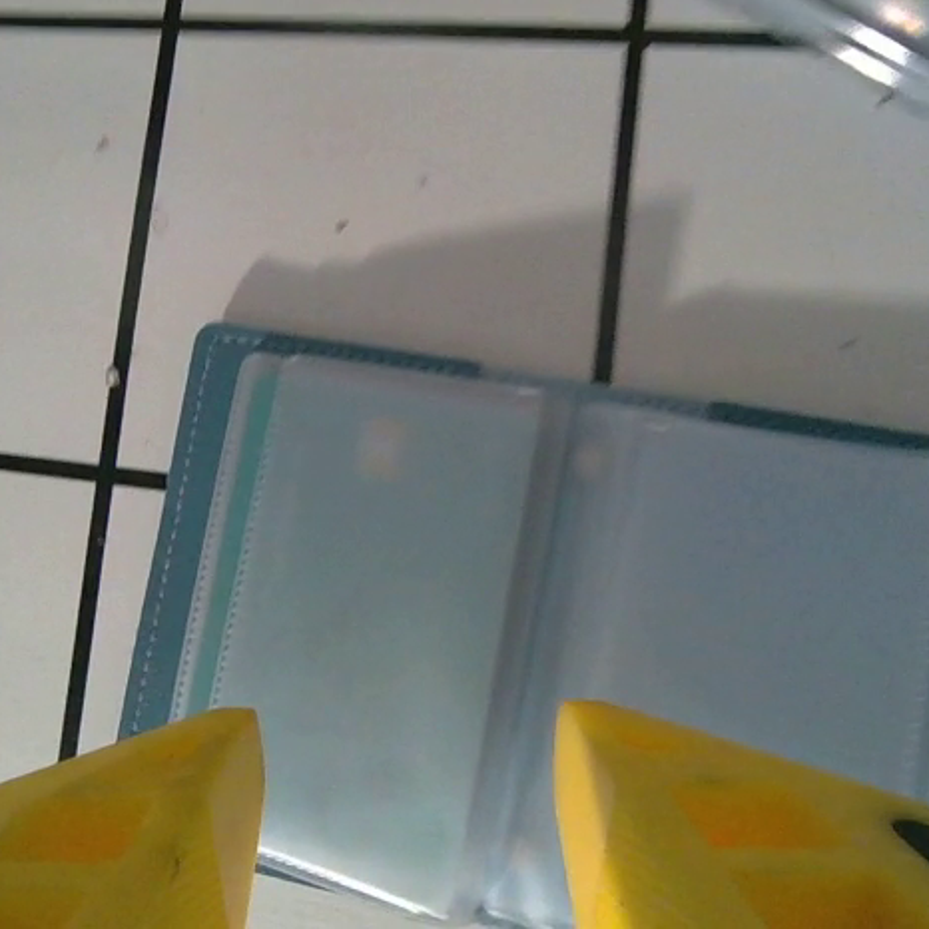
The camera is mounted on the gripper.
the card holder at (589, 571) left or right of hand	Right.
